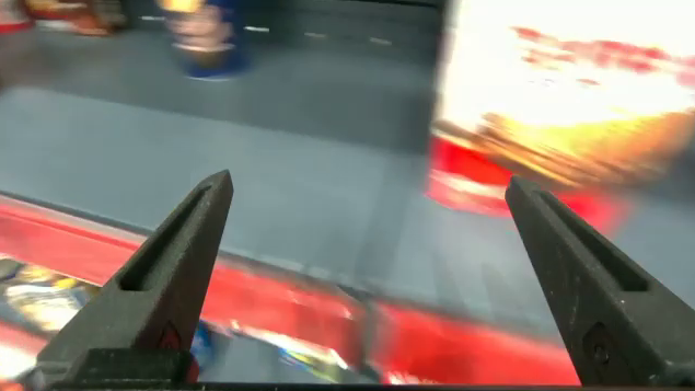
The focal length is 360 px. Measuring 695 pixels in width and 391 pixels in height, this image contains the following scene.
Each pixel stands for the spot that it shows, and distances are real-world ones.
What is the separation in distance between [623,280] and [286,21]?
401 millimetres

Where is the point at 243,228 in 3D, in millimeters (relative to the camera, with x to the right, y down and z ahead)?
(-68, 21, 234)

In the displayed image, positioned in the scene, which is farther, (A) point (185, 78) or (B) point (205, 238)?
(A) point (185, 78)

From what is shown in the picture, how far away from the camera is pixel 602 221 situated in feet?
0.772

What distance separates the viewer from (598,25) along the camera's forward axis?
0.505 feet

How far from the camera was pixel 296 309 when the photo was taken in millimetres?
212

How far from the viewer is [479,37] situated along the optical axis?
0.167 m

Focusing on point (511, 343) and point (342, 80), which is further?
point (342, 80)

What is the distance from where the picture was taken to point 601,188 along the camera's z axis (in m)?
0.210

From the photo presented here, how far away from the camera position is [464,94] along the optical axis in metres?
0.187

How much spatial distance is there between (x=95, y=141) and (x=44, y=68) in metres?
0.185

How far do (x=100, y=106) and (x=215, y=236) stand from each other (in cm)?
31.3

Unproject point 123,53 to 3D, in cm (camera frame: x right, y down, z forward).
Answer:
(-26.2, -16.7, 41.5)

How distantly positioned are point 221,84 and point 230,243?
20.2 centimetres

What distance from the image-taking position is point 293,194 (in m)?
0.255

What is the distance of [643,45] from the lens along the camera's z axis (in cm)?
15.6

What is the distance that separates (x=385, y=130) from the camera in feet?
0.998

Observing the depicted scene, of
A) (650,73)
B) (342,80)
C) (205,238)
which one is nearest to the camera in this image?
(205,238)

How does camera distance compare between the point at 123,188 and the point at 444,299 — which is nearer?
the point at 444,299

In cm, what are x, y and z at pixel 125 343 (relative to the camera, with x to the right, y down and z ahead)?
(-4.0, 2.6, 6.4)

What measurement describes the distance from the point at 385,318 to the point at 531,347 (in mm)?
74

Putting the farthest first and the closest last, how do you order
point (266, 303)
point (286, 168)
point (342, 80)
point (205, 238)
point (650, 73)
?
point (342, 80)
point (286, 168)
point (266, 303)
point (650, 73)
point (205, 238)

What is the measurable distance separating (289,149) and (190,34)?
0.513ft
